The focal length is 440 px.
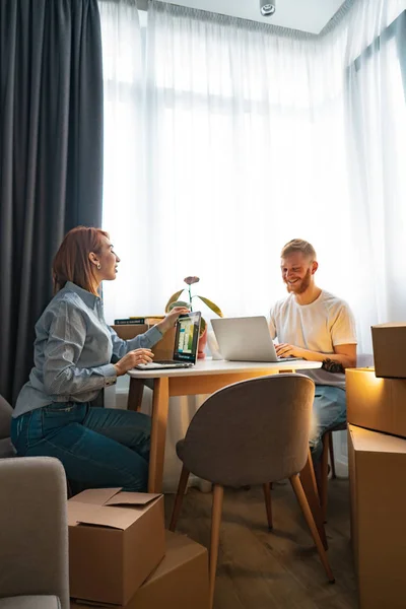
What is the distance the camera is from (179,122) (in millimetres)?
2629

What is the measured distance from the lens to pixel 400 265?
228 centimetres

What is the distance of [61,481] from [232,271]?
188 centimetres

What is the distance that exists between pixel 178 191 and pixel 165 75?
70 centimetres

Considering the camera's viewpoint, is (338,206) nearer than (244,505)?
No

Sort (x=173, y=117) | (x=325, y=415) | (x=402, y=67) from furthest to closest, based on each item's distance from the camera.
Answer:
(x=173, y=117)
(x=402, y=67)
(x=325, y=415)

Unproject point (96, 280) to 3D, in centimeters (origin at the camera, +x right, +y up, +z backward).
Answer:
(-44, 10, -181)

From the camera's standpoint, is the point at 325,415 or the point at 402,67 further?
the point at 402,67

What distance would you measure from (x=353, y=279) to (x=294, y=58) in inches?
61.0

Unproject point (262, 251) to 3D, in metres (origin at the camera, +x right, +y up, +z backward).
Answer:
(0.36, 0.33, -2.69)

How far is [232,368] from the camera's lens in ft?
4.95

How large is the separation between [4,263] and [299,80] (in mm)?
2194

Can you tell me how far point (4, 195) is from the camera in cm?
218

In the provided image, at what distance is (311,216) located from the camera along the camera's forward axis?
2.83m

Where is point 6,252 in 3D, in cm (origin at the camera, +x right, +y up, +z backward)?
(-97, 26, -217)

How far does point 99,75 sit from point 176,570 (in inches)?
93.1

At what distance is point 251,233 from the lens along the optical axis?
8.79 feet

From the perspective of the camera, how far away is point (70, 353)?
1.47 m

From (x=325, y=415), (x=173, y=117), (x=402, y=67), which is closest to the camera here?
(x=325, y=415)

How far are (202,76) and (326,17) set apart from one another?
2.87 ft

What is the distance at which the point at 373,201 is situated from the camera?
2441mm

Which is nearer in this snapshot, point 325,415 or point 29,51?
point 325,415

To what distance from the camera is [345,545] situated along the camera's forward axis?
5.53 feet
